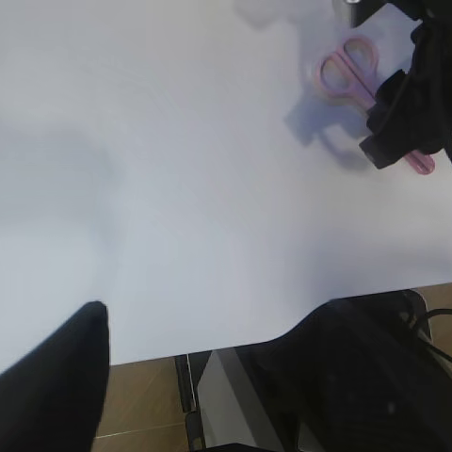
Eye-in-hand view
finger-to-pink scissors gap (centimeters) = 30
